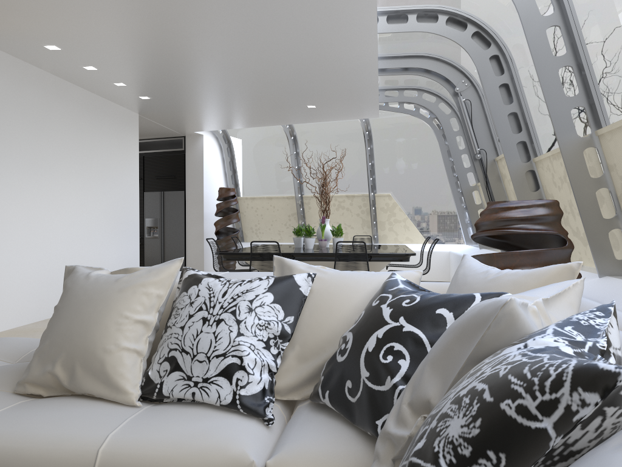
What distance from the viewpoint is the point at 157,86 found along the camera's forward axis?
22.9ft

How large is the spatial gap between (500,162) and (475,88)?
999 millimetres

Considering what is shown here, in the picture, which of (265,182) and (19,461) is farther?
(265,182)

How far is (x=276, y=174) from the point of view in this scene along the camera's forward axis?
447 inches

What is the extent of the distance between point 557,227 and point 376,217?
25.3 feet

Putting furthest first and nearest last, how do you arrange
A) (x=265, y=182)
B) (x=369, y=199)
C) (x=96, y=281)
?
(x=265, y=182), (x=369, y=199), (x=96, y=281)

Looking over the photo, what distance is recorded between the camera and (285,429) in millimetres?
1669

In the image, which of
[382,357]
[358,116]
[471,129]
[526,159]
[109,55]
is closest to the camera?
[382,357]

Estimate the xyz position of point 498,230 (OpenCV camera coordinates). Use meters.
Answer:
(1.06, -0.02, 3.04)

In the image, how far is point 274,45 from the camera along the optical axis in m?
5.42

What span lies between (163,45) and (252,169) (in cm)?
612

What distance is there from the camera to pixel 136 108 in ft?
27.2

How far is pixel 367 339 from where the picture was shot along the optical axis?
1607mm

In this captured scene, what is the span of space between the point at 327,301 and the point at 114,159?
6796 mm

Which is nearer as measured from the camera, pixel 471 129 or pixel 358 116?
pixel 471 129

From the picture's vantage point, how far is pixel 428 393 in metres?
1.14

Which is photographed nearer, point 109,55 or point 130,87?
point 109,55

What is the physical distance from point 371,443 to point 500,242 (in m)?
2.31

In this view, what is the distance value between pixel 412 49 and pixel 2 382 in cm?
587

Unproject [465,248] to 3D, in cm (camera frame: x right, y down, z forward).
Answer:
(267, 26, 932)

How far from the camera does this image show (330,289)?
199cm

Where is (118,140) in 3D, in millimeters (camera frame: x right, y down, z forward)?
(-2880, -1392, 8043)

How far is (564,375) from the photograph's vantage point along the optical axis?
2.10 feet
